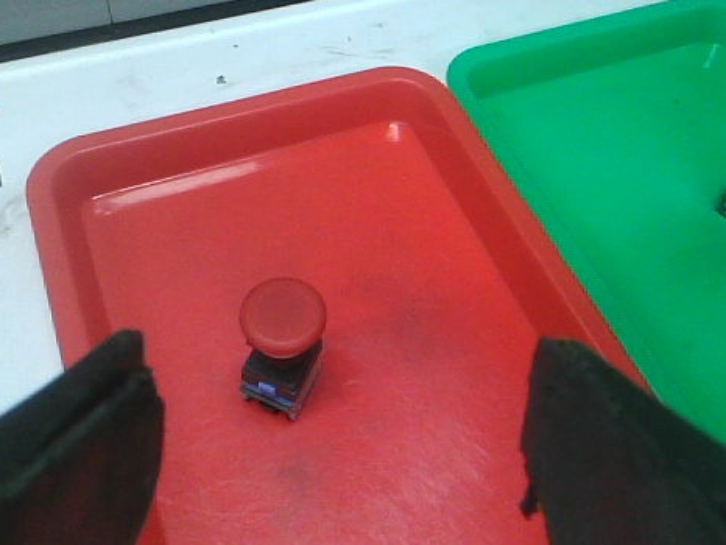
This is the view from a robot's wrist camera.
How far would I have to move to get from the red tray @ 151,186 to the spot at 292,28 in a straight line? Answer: Around 17.2 centimetres.
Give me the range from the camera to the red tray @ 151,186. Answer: Around 46.0 centimetres.
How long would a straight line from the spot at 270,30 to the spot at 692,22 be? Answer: Around 31.1 centimetres.
